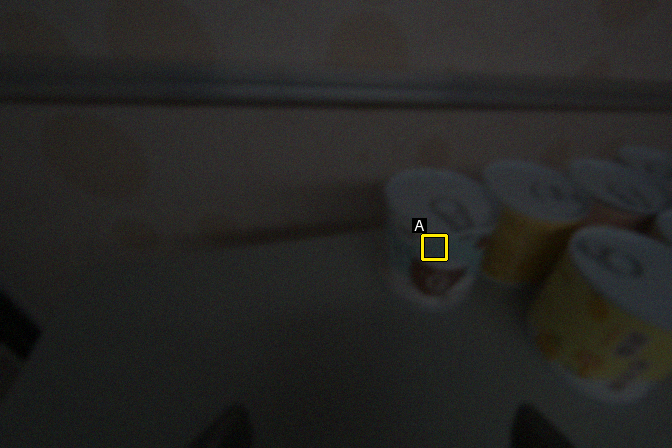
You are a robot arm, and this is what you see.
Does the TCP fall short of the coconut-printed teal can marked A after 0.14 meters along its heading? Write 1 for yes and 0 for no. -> 0
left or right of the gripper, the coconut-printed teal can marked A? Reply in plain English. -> Measured against the claw, the coconut-printed teal can marked A lies right.
